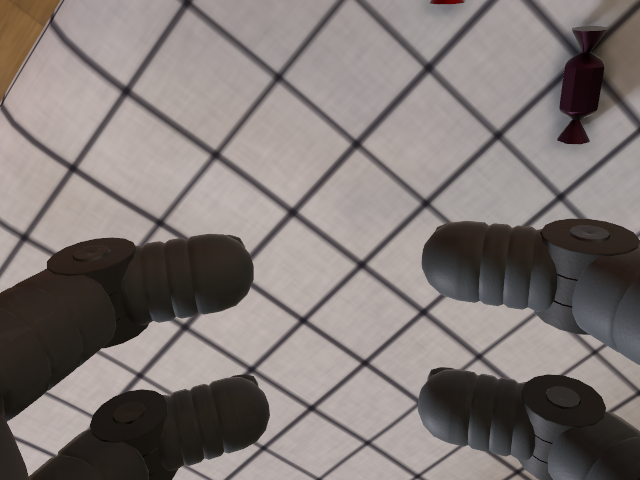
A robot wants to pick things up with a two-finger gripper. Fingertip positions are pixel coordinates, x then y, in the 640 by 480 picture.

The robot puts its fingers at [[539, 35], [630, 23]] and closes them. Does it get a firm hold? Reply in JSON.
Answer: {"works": true}

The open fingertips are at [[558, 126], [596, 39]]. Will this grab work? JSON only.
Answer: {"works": false, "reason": "too_narrow"}

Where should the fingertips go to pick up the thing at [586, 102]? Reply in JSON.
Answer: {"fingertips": [[532, 87], [620, 82]]}

